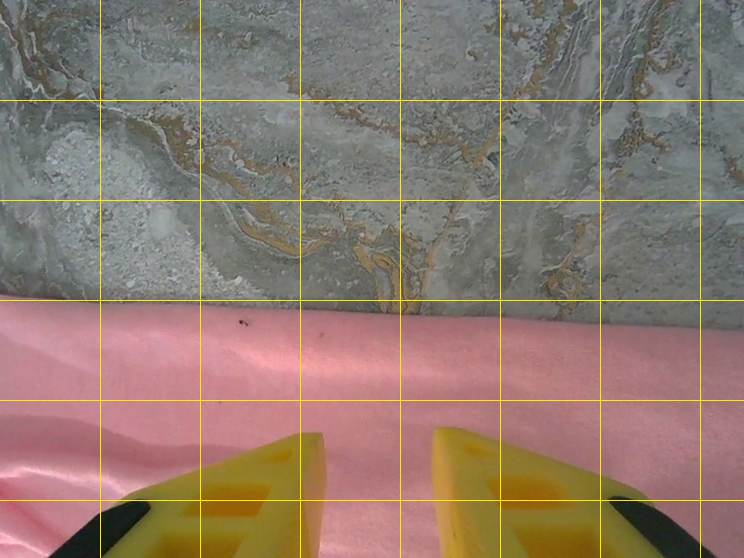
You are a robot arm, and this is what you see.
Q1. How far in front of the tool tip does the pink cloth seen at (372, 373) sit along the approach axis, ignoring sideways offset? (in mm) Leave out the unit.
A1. 48

